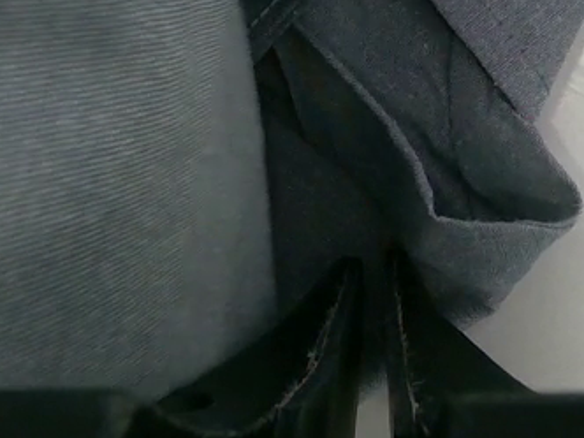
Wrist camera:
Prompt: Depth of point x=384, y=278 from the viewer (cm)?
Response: 13.1 centimetres

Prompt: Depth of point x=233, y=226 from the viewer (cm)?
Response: 11.9 centimetres

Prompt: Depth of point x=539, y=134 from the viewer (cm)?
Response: 12.7 centimetres

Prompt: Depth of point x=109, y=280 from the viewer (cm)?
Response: 10.7 centimetres

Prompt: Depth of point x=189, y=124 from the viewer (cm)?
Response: 11.0 centimetres

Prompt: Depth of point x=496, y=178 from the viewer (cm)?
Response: 12.3 centimetres

